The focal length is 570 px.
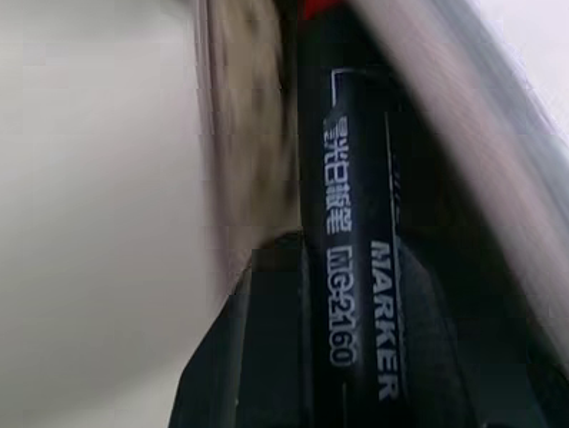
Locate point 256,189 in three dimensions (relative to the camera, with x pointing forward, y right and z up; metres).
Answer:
(0.101, -0.005, 0.004)

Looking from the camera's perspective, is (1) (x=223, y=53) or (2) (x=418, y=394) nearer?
(2) (x=418, y=394)

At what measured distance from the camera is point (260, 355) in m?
0.065

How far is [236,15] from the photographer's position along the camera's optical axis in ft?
0.336

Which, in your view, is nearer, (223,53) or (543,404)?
(543,404)

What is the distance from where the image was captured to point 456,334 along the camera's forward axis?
65 mm

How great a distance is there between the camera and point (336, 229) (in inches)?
3.32

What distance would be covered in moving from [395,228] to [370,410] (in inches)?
1.02

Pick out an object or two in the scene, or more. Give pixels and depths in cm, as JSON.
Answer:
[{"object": "red marker", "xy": [339, 146], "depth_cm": 8.9}]

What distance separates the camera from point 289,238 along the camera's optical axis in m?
0.089

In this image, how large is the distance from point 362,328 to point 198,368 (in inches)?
0.96

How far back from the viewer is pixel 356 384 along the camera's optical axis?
0.075 m

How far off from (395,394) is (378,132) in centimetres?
3.9

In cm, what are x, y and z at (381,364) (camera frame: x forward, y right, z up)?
(7.6, 1.3, -2.0)

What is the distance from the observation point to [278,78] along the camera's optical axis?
0.104 m

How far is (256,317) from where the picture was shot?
70mm

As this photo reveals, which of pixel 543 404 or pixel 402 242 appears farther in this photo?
pixel 402 242

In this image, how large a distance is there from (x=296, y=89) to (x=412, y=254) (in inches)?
1.47
